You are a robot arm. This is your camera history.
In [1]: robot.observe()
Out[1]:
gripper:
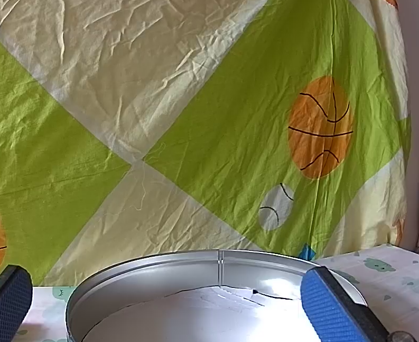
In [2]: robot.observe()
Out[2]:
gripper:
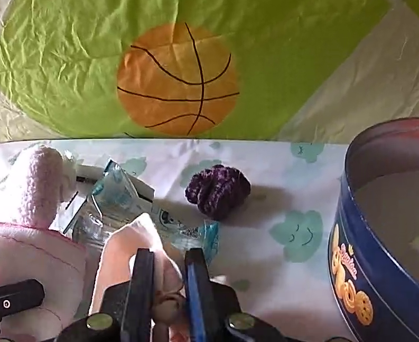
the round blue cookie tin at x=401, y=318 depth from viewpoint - 0.126 m
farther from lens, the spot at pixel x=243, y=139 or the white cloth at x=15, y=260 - the spot at pixel x=243, y=139
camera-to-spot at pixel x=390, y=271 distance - 0.132 m
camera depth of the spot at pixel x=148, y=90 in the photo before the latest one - 0.398 m
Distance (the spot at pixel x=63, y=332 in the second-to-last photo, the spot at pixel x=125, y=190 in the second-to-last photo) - 0.198 m
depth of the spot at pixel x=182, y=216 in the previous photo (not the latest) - 0.458 m
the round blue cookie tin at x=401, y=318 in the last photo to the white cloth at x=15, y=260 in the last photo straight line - 0.237 m
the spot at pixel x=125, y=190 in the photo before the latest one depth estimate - 0.414 m
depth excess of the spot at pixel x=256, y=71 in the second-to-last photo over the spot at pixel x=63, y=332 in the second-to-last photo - 0.169 m
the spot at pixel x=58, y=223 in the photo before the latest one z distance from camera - 0.386 m
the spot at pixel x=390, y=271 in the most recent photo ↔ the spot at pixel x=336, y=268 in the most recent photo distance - 0.067 m
